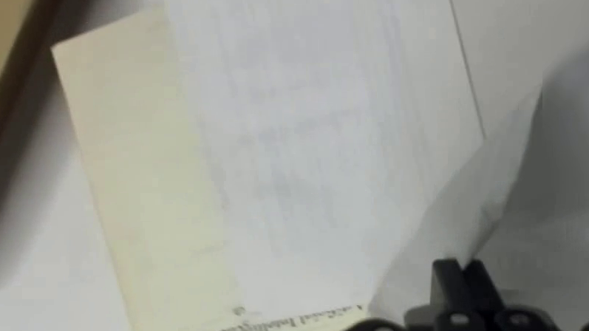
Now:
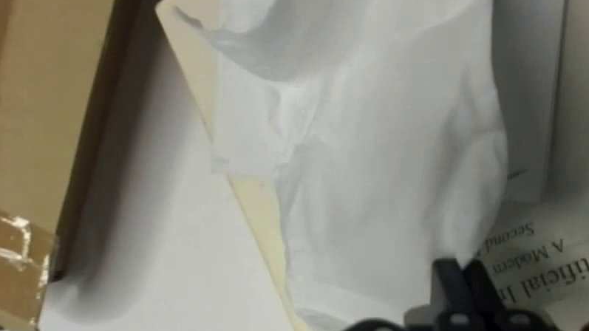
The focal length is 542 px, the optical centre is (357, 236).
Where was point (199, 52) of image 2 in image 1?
[83, 91]
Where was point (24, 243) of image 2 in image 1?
out of view
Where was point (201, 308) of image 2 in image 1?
[67, 294]
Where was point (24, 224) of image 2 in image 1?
out of view
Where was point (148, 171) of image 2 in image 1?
[36, 172]
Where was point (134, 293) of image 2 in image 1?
[11, 274]
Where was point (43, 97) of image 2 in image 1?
out of view
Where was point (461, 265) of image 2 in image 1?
on the gripper
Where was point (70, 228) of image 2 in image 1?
out of view
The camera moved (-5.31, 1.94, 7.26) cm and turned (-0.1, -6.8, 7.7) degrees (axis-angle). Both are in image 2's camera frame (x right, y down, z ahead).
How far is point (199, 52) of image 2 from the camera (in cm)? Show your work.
Same point in image 1: (83, 91)
Lens distortion: small
Corrected for the turn = (83, 91) rotated by (0.1, 6.8, -7.7) degrees = (144, 129)
Disparity in y = 129 - 52 = 77 px
Pixels from centre = 129 - 236 = -107 px
Depth = (focal length * move down - pixels from centre * move ahead) / disparity = (542 * 1.94 - (-107) * 7.26) / 77 = (1051.48 - (-776.82)) / 77 = 1828.3 / 77 = 23.7 cm
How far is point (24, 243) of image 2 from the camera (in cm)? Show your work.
Same point in image 1: out of view, so can't triangulate
Depth by eye: about 26.6 cm
